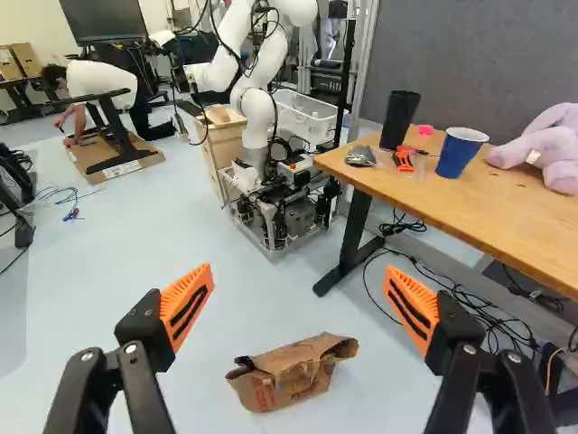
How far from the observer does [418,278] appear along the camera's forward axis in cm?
116.2

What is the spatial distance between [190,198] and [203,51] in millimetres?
3267

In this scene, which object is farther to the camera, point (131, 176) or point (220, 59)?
point (131, 176)

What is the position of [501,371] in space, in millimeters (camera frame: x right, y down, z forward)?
(96, 68, 97)

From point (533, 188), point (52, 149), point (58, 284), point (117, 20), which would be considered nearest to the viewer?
point (533, 188)

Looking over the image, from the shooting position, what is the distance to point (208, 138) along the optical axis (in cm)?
126.4

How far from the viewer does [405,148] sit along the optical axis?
26.92 inches

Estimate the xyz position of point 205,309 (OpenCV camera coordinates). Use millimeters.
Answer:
(-429, 396, 1018)

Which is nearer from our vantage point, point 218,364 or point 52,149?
point 218,364

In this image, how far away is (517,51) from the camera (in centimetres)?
64.4

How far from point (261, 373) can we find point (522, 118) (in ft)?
3.797

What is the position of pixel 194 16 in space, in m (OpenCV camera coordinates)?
(-2.119, -4.358, 4.384)

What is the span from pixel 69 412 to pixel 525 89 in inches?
45.10

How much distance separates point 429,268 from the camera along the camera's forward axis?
3.951 ft

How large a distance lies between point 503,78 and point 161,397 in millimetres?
1123

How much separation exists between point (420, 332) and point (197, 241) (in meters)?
1.404

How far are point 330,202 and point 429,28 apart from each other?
0.820 metres

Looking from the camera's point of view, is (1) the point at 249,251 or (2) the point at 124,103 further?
(2) the point at 124,103

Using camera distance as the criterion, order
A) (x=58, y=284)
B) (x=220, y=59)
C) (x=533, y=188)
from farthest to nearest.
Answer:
(x=58, y=284), (x=220, y=59), (x=533, y=188)

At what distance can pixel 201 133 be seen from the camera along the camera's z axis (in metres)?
1.374

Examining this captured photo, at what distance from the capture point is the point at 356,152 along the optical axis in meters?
0.677

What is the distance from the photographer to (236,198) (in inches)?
57.23

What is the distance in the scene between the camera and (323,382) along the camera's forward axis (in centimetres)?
73.3
